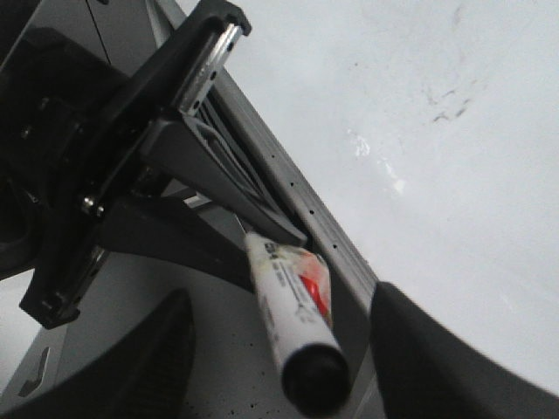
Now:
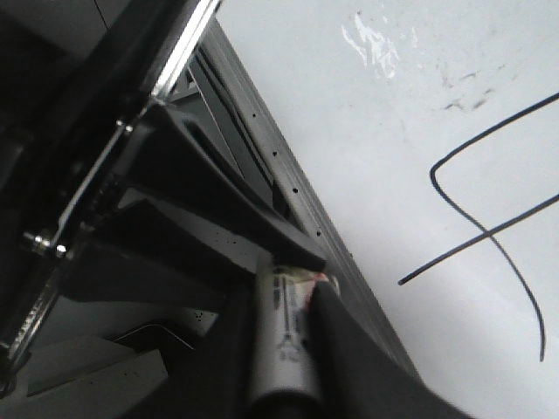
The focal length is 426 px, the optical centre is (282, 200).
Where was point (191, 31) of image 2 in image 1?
moved
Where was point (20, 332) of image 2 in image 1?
moved
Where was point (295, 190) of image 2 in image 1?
[312, 212]
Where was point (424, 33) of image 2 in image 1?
[409, 69]
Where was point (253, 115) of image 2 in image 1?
[272, 156]
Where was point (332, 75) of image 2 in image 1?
[338, 114]
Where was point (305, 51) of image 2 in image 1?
[314, 100]
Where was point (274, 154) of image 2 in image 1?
[291, 184]
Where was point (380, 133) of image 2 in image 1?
[382, 150]
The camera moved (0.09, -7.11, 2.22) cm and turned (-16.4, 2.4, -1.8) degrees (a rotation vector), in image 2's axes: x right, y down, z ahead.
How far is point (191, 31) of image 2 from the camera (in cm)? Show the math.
In image 1: it moved, so can't triangulate
Depth by eye ≈ 13.1 cm
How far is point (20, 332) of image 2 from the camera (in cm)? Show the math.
In image 1: it moved, so can't triangulate
Depth by eye ≈ 14.2 cm
